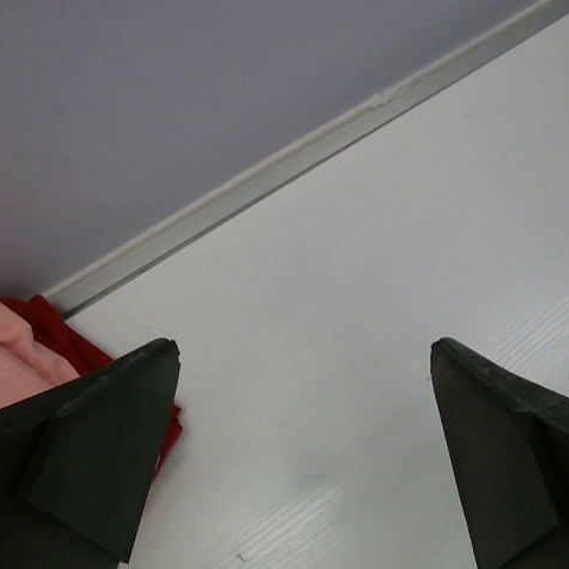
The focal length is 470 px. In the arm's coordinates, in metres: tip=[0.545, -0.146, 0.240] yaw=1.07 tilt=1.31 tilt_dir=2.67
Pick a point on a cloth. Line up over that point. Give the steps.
Cloth: at (51, 331)
Going straight down, the gripper lands at: (348, 431)
Gap right in the image: about -0.237 m
Gap up in the image: about 0.079 m
Image right, in the arm's axes = (cos(yaw), sin(yaw)) = (cos(1.07), sin(1.07)) = (0.480, 0.877)
Image up, in the arm's axes = (-sin(yaw), cos(yaw)) = (-0.877, 0.480)
Move = gap right * image right + gap up * image up = -0.237 * (0.480, 0.877) + 0.079 * (-0.877, 0.480) = (-0.183, -0.170) m
Goal = tip + move = (0.545, -0.146) + (-0.183, -0.170) = (0.362, -0.316) m
Length of the move = sqrt((-0.183)^2 + (-0.170)^2) = 0.250 m
Already lined up (within 0.02 m)? 0.250 >= 0.02, so no
